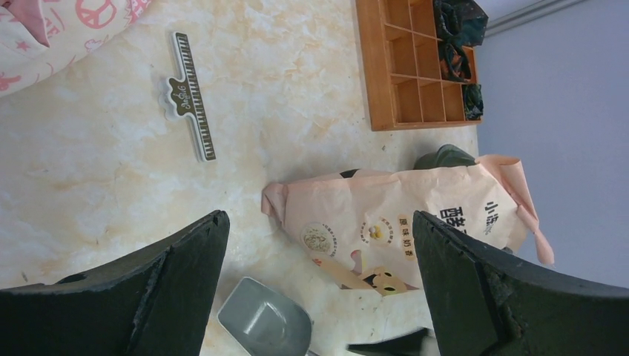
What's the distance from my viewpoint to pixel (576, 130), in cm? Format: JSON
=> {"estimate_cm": 74.5}
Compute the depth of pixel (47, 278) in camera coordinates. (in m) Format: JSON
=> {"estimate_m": 0.280}
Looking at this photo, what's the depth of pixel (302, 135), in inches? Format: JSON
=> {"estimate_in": 18.5}
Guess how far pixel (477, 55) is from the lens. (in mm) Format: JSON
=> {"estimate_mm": 899}
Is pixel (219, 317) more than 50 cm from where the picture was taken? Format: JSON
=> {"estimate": false}
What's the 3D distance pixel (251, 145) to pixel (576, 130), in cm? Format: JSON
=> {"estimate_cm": 77.1}
